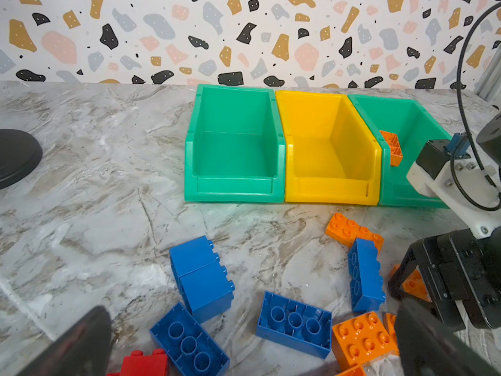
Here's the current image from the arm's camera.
Per the end effector's camera, does it need to go up or down to point at the loose bricks at x=294, y=326? down
How far into the scene is the loose bricks at x=294, y=326, counting from the camera in centimetres? Just the number. 25.9
Left or right: which way must the jaws travel to line up with the loose bricks at x=294, y=326? right
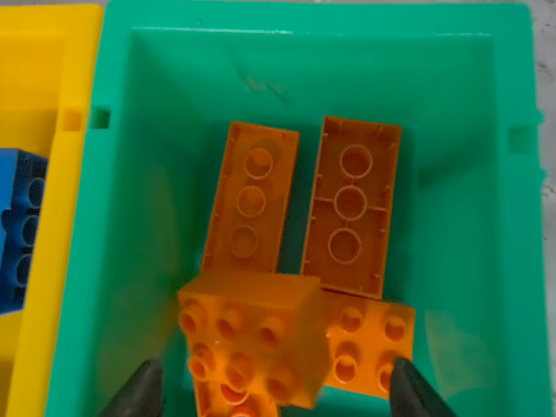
How far into the scene is the blurred studded orange brick at x=251, y=333, counting from the camera in centimetres? Just the number. 10.9
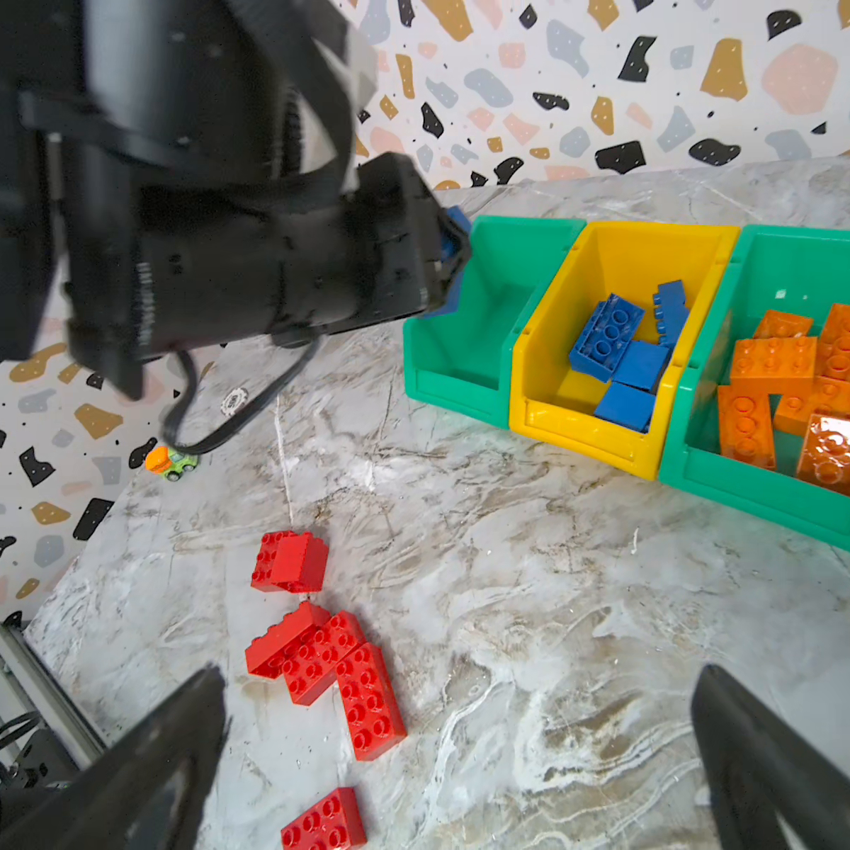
How far into the scene is the loose red bricks at x=333, y=662, counting from the camera in centimetres? Just the number. 36.3
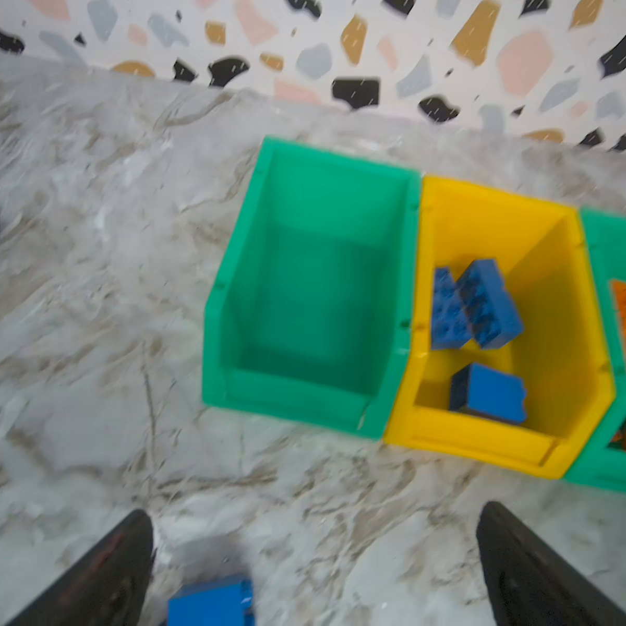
How far into the scene is the yellow container at x=540, y=254, counting from the camera in centimetres? Just the number. 28.0
